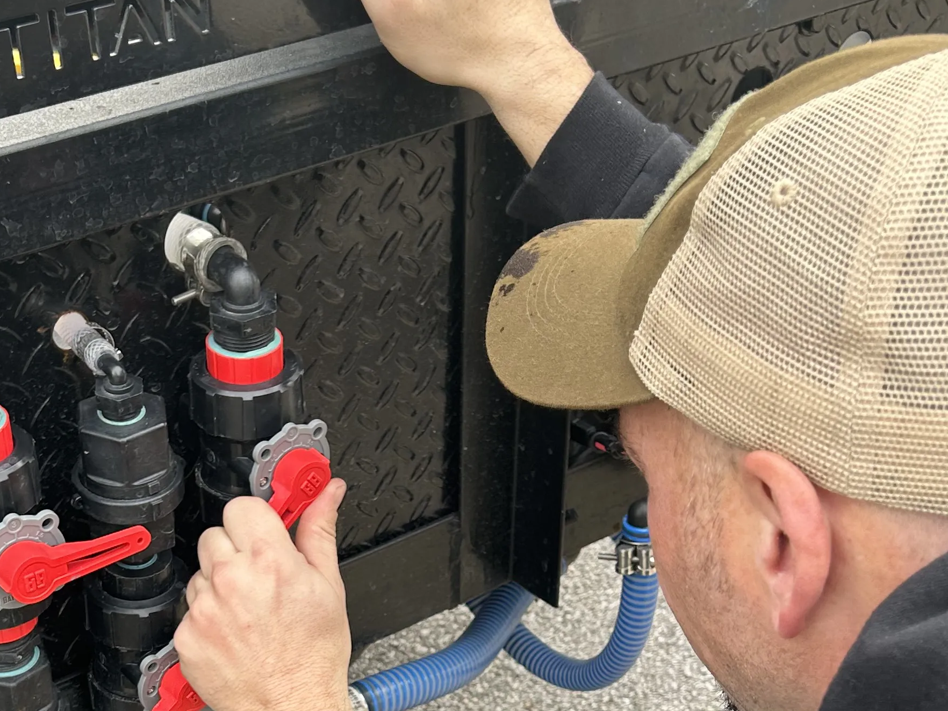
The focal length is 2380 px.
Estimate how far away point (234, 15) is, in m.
1.385
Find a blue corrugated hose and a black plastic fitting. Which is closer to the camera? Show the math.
Blue corrugated hose: pixel (518, 646), depth ≈ 189.7 cm
Black plastic fitting: pixel (119, 500), depth ≈ 141.2 cm
Comparison: 141.2 < 189.7
Answer: black plastic fitting
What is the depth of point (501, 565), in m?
1.769
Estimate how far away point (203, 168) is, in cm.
137.9
